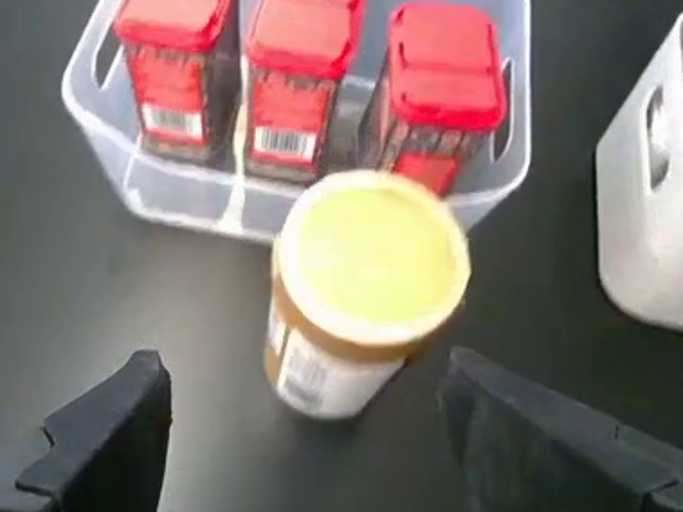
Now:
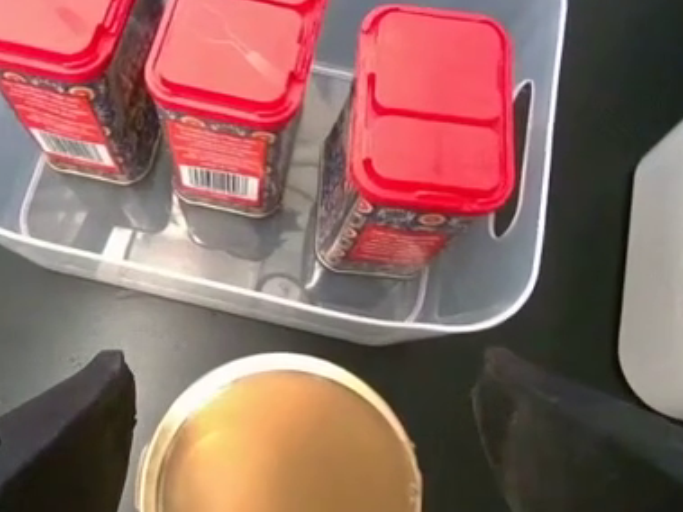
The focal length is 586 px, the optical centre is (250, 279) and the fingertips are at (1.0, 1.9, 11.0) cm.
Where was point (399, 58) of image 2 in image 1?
[419, 31]
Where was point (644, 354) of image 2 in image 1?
[617, 261]
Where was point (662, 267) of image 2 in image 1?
[622, 199]
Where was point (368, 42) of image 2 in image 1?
[396, 27]
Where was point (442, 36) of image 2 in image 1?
[448, 18]
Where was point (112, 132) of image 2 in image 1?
[208, 102]
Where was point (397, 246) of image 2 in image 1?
[425, 172]
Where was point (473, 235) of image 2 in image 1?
[479, 160]
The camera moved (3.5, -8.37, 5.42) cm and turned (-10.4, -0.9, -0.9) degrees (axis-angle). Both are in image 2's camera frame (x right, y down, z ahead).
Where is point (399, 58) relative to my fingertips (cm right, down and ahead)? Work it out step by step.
Same point in image 1: (419, 31)
Lens distortion: small
Without the rotation = (419, 31) rotated by (10.4, 0.9, 0.9) degrees = (452, -105)
Parallax in y = -105 - 58 = -163 px
Pixels from centre = -105 - 279 = -384 px
Depth = (focal length * move down - pixels from centre * move ahead) / parallax = (586 * (-8.37) - (-384) * 5.42) / (-163) = (-4904.82 - (-2081.28)) / (-163) = -2823.54 / (-163) = 17.3 cm
Right of the camera = (x - centre x) * depth / focal length = (399 - 250) * 17.3 / 586 = 4.4 cm
Down from the camera = (y - centre y) * depth / focal length = (58 - 279) * 17.3 / 586 = -6.5 cm
Offset = (right, down, depth) - fingertips = (4.4, -6.5, 17.3) - (1.0, 1.9, 11.0) = (3.4, -8.4, 6.3) cm
Between the fingers? no
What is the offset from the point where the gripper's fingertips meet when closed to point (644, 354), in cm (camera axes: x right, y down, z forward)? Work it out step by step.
Same point in image 1: (617, 261)
Lens distortion: small
Without the rotation = (617, 261) rotated by (10.4, 0.9, 0.9) degrees = (639, 158)
Parallax in y = 158 - 354 = -196 px
Pixels from centre = 158 - 279 = -121 px
Depth = (focal length * move down - pixels from centre * move ahead) / parallax = (586 * (-8.37) - (-121) * 5.42) / (-196) = (-4904.82 - (-655.82)) / (-196) = -4249 / (-196) = 21.7 cm
Right of the camera: about 14.8 cm
Down from the camera: about 2.8 cm
Offset = (right, down, depth) - fingertips = (14.8, 2.8, 21.7) - (1.0, 1.9, 11.0) = (13.8, 0.9, 10.7) cm
Between the fingers? no
